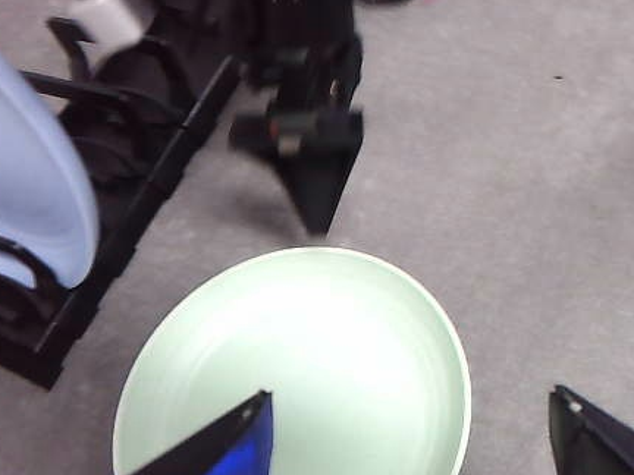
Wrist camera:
### Check whether the rack at (124, 173) sits less than 6.8 inches away from the jaw tips. Format: JSON
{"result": false}

### Check whether the blue plate at (5, 159) sits less than 6 inches away from the jaw tips. Format: JSON
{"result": false}

### Check whether the green plate at (298, 422) sits less than 20 inches away from the jaw tips. Format: JSON
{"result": true}

